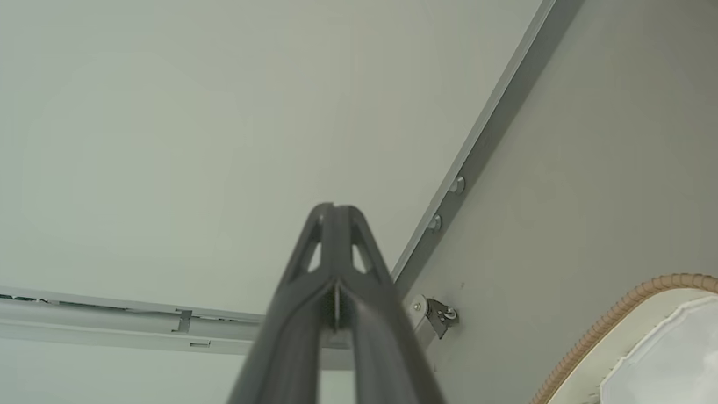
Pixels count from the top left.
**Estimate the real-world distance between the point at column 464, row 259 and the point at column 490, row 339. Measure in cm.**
around 15.7 centimeters

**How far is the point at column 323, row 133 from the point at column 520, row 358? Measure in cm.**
around 45.2 centimeters

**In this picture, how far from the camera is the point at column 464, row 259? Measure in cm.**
around 82.9 centimeters

